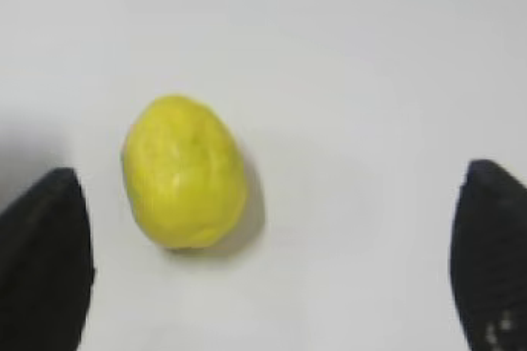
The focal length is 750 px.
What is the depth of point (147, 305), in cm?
38.0
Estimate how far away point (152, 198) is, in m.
0.356
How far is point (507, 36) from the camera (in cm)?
47.3
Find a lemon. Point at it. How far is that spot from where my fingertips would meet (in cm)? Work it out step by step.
Where the fingertips would meet: at (273, 229), depth: about 12.1 cm
Lemon: at (186, 170), depth: about 35.7 cm
Forward = object depth - fingertip depth = 35.7 - 12.1 = 23.6 cm
Right of the fingertips: about -4.4 cm
Down from the fingertips: about 2.2 cm
Total distance = sqrt(forward^2 + right^2 + down^2) = sqrt(23.6^2 + (-4.4)^2 + 2.2^2) = 24.1 cm
